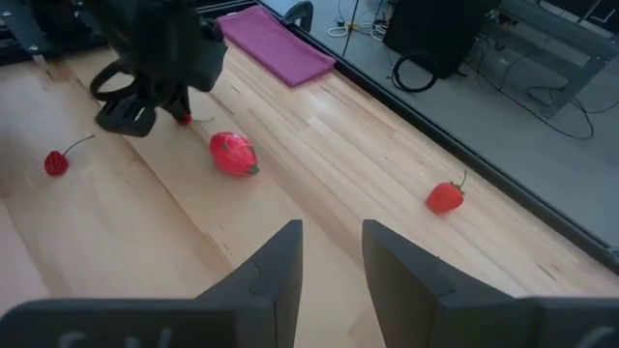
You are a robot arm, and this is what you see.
Question: Give the small red pepper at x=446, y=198's coordinates in the camera frame, in mm, with axes x right, y down, z forward.
Answer: 187, 31, 420

